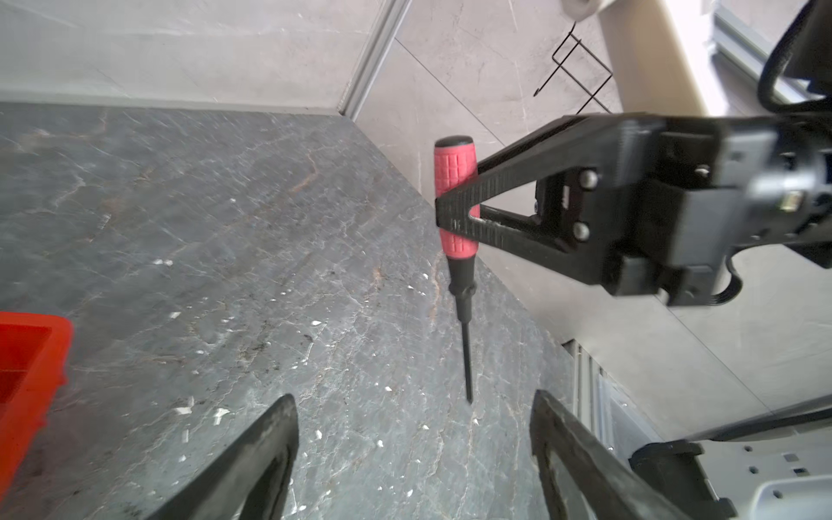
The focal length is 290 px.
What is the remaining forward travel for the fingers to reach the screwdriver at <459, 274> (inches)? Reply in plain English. Counting only the direction the gripper points, the screwdriver at <459, 274> is ahead of the jaw tips by 2.6 in.
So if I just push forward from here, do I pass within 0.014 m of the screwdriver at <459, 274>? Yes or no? No
